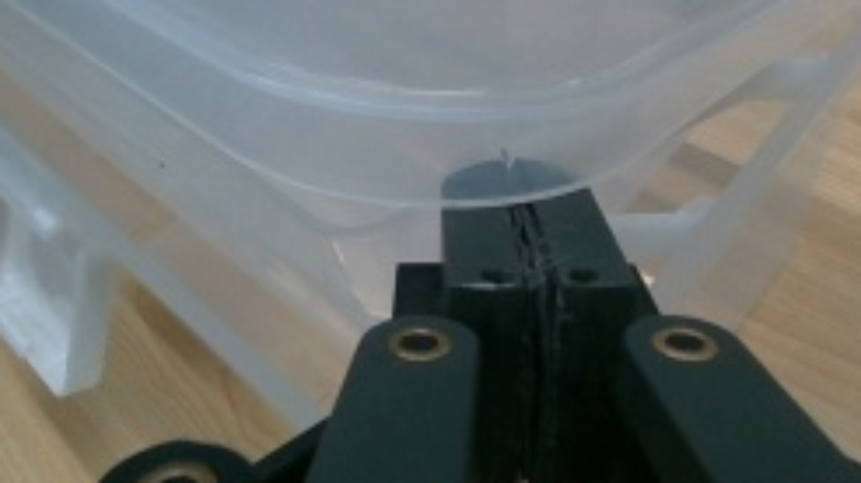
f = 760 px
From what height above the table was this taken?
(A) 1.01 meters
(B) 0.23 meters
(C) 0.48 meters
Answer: (B)
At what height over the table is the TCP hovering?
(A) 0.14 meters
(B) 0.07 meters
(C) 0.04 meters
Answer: (A)
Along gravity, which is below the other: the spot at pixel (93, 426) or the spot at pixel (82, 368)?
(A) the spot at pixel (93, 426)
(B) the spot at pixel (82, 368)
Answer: (A)
